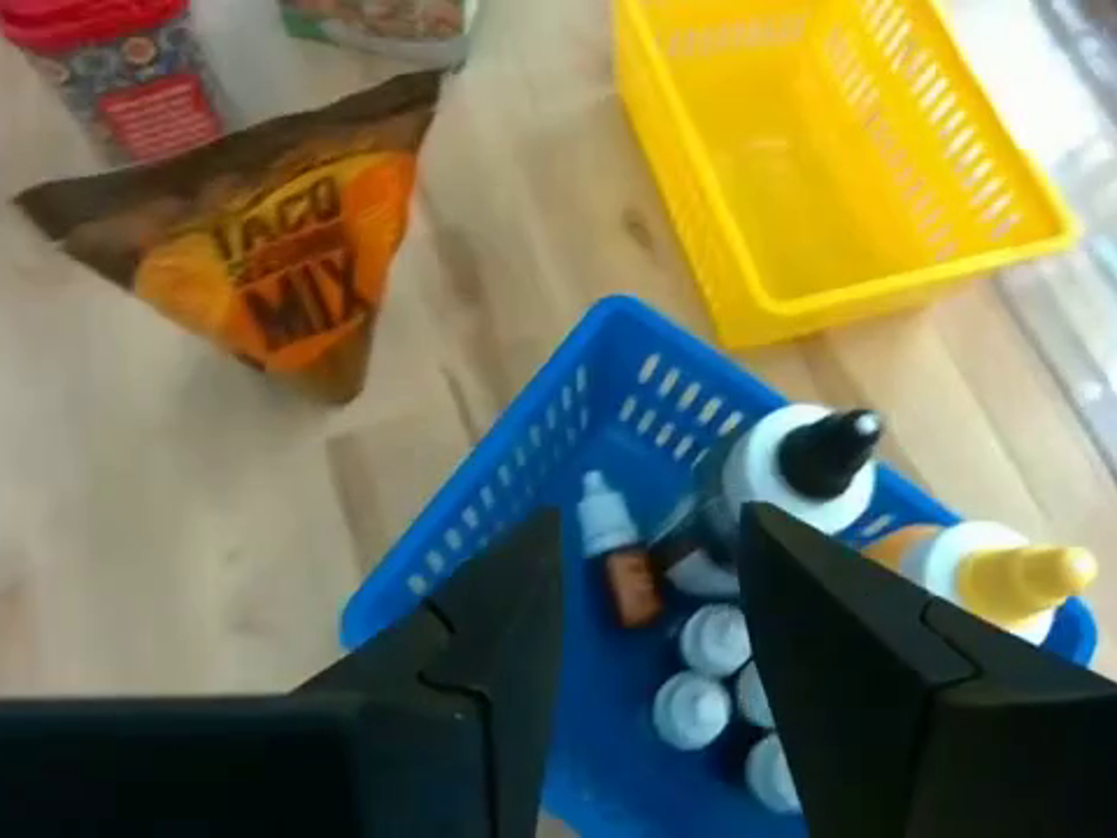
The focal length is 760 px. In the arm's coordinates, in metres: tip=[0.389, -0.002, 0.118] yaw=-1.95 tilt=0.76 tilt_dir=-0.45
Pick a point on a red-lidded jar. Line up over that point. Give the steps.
Red-lidded jar: at (101, 59)
Where the gripper would land: (603, 642)
Error right in the image ≈ -0.140 m
Error up in the image ≈ 0.140 m
Image right, in the arm's axes = (cos(yaw), sin(yaw)) = (cos(-1.95), sin(-1.95)) = (-0.370, -0.929)
Image up, in the arm's axes = (-sin(yaw), cos(yaw)) = (0.929, -0.370)
Move = error right × image right + error up × image up = -0.140 × (-0.370, -0.929) + 0.140 × (0.929, -0.370) = (0.182, 0.078) m
Goal = tip + move = (0.389, -0.002) + (0.182, 0.078) = (0.571, 0.076) m
Distance to move = √(0.182² + 0.078²) = 0.198 m
Lined up to begin with (within 0.02 m)? 0.198 ≥ 0.02, so no
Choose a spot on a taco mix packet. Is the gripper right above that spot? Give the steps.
Taco mix packet: at (264, 259)
Where the gripper would land: (603, 642)
Error right in the image ≈ -0.089 m
Error up in the image ≈ 0.084 m
Image right, in the arm's axes = (cos(yaw), sin(yaw)) = (cos(-1.95), sin(-1.95)) = (-0.370, -0.929)
Image up, in the arm's axes = (-sin(yaw), cos(yaw)) = (0.929, -0.370)
Move = error right × image right + error up × image up = -0.089 × (-0.370, -0.929) + 0.084 × (0.929, -0.370) = (0.111, 0.052) m
Goal = tip + move = (0.389, -0.002) + (0.111, 0.052) = (0.500, 0.050) m
Distance to move = √(0.111² + 0.052²) = 0.123 m
Lined up (within 0.02 m)? 0.123 ≥ 0.02, so no
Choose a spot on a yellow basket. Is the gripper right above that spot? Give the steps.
Yellow basket: at (845, 150)
Where the gripper would land: (603, 642)
Error right in the image ≈ 0.098 m
Error up in the image ≈ 0.190 m
Image right, in the arm's axes = (cos(yaw), sin(yaw)) = (cos(-1.95), sin(-1.95)) = (-0.370, -0.929)
Image up, in the arm's axes = (-sin(yaw), cos(yaw)) = (0.929, -0.370)
Move = error right × image right + error up × image up = 0.098 × (-0.370, -0.929) + 0.190 × (0.929, -0.370) = (0.140, -0.161) m
Goal = tip + move = (0.389, -0.002) + (0.140, -0.161) = (0.529, -0.163) m
Distance to move = √(0.140² + (-0.161)²) = 0.213 m
Lined up (within 0.02 m)? 0.213 ≥ 0.02, so no
